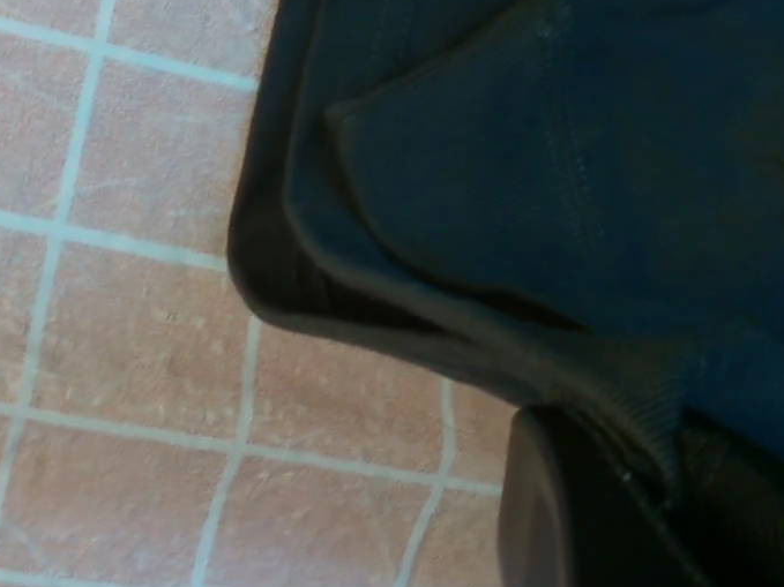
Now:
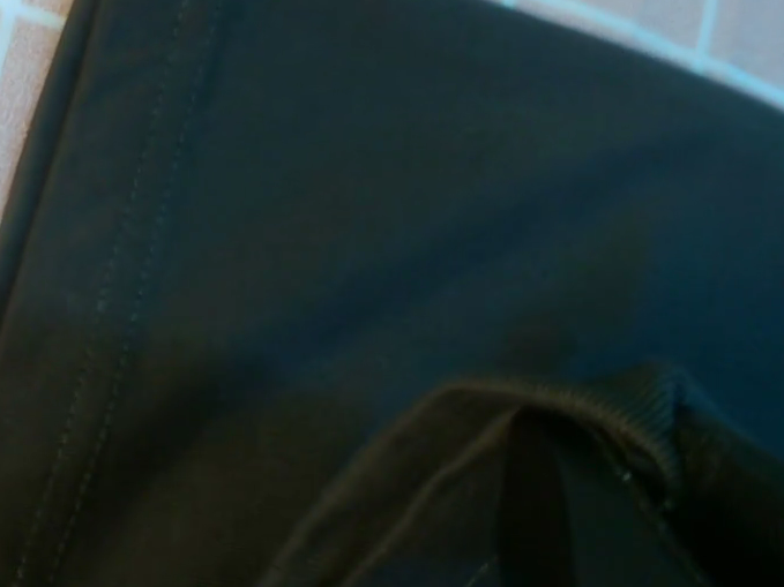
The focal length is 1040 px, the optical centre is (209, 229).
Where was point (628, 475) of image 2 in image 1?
on the gripper
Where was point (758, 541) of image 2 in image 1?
on the gripper
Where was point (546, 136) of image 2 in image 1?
out of view
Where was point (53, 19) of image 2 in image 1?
out of view
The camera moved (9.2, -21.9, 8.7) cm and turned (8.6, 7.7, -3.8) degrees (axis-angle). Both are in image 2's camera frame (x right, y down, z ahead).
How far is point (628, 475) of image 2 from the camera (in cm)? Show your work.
Same point in image 1: it moves with the camera, so can't triangulate
Estimated depth: about 10.1 cm
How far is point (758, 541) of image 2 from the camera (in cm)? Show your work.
Same point in image 1: it moves with the camera, so can't triangulate
Estimated depth: about 9.2 cm
